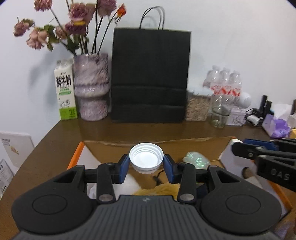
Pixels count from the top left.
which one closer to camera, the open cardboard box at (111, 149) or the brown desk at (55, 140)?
open cardboard box
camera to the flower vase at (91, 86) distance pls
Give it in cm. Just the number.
41.6
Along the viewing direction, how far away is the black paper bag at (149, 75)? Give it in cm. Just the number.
42.8
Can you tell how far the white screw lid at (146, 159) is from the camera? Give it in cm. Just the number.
15.3
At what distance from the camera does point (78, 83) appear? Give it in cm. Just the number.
40.9
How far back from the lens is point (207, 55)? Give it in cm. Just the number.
49.8
